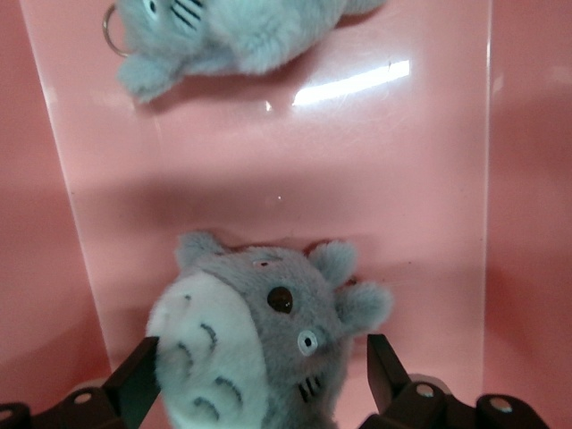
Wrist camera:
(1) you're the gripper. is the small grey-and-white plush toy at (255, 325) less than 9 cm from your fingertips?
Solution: yes
